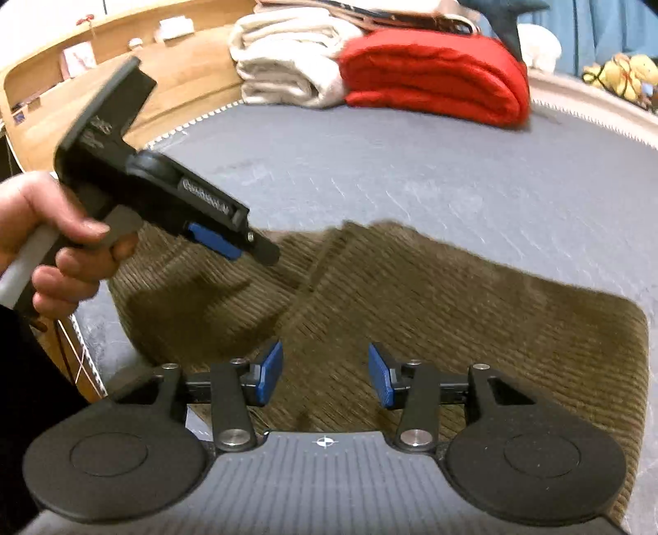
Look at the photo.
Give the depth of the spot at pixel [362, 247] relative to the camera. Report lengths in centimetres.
around 32.4cm
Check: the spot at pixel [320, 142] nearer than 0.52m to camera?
no
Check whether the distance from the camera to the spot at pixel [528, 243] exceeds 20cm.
yes
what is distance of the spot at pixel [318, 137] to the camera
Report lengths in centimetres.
around 77.2cm
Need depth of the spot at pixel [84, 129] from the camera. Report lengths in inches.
around 5.6in
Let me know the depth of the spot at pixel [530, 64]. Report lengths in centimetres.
around 88.3cm
